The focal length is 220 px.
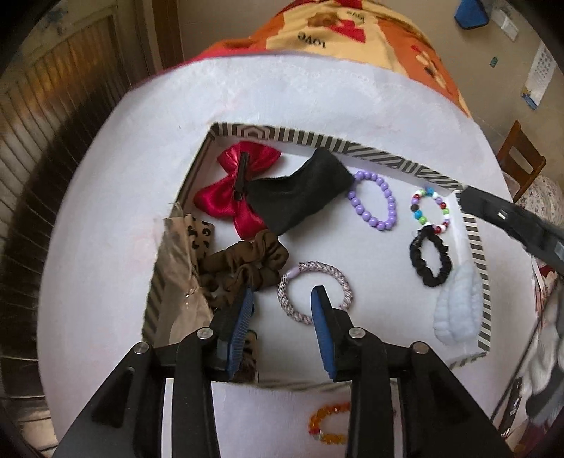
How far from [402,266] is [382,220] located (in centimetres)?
5.4

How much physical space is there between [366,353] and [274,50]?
0.385m

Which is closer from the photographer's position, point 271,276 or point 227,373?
point 227,373

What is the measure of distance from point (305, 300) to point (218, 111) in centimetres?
25.1

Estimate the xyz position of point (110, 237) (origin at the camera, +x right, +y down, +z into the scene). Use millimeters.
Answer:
(-175, 1, 171)

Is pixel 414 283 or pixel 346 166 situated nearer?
pixel 414 283

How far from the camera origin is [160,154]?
21.8 cm

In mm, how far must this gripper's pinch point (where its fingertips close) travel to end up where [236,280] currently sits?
39

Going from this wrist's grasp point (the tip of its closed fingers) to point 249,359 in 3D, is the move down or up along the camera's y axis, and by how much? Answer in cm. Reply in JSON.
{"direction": "down", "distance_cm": 4.6}

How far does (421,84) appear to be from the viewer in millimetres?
266

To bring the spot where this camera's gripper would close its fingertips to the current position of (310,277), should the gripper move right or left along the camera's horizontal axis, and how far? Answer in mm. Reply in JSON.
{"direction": "right", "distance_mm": 25}

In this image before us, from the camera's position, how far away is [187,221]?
14.9 cm

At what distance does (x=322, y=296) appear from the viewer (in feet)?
0.355

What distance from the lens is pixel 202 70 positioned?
0.238 metres

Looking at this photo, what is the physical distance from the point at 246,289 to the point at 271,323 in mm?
63

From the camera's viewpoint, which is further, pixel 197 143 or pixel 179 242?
pixel 197 143

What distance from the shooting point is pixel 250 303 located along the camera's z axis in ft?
0.380

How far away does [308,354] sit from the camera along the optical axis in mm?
155

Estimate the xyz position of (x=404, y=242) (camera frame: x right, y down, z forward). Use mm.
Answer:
(133, 7, 208)

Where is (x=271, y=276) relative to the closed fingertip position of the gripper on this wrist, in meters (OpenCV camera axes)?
(-0.008, -0.005, 0.032)

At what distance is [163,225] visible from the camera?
144 mm

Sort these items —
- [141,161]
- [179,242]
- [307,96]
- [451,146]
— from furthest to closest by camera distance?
[451,146], [307,96], [141,161], [179,242]

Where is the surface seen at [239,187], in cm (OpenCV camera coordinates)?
(-3.7, -4.3, 18.4)

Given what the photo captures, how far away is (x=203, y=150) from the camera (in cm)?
18.9

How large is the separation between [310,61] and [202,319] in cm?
36.2

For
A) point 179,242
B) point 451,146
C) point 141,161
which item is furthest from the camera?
point 451,146

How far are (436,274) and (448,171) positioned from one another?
20.2cm
